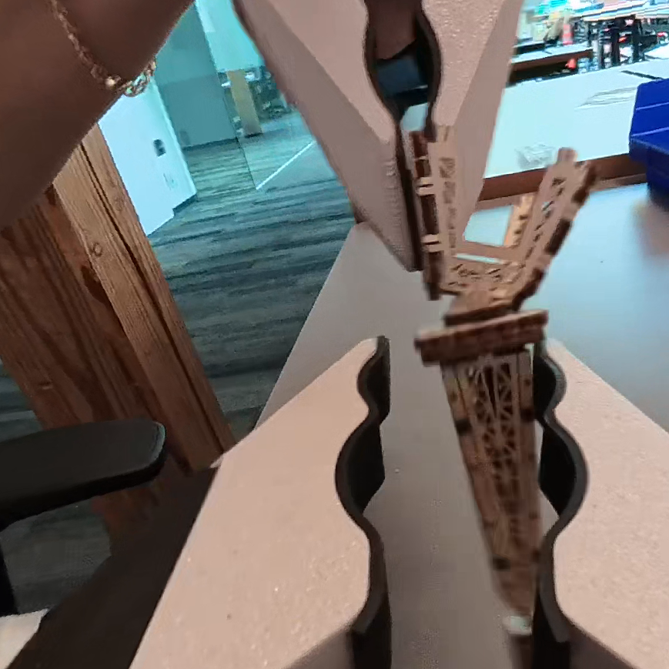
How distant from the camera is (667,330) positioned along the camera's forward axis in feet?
1.187

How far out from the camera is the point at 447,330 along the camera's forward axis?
0.125 metres

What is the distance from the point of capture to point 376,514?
28.4cm

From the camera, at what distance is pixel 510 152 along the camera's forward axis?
88.4cm

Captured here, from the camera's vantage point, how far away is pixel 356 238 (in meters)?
0.734

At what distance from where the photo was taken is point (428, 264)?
12.7 centimetres

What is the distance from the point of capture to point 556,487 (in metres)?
0.099

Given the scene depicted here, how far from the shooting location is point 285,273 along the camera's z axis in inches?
131.36

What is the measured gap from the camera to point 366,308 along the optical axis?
0.529 m
